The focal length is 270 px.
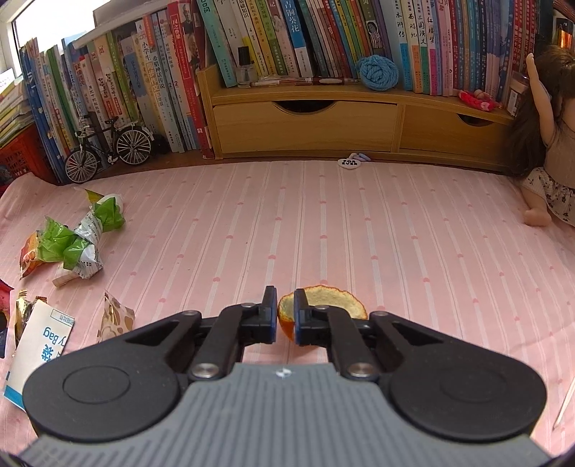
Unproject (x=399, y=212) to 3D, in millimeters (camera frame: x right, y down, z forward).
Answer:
(116, -17, 256)

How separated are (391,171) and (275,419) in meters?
0.316

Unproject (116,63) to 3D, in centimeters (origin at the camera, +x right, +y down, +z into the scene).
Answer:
(-25.6, -25.2, 28.7)

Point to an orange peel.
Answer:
[330, 302]

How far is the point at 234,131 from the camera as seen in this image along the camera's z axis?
0.331 m

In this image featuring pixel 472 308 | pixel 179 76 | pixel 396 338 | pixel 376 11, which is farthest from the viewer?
pixel 179 76

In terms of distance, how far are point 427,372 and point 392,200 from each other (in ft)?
0.797

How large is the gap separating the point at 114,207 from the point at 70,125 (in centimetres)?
27.4

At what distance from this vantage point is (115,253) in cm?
24.3

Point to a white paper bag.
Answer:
(39,345)

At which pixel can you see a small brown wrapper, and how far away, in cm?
(115, 316), 16.3 cm

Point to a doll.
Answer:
[546, 144]

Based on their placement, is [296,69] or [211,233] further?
[296,69]

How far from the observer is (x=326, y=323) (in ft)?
0.307

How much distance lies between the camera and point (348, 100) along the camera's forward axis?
0.291m

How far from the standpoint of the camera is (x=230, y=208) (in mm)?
280

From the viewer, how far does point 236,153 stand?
356 millimetres

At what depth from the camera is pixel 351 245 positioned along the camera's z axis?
0.760ft

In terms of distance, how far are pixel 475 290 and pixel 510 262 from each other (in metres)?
0.066

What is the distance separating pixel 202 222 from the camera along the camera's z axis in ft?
0.881

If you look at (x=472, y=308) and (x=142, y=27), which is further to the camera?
(x=142, y=27)
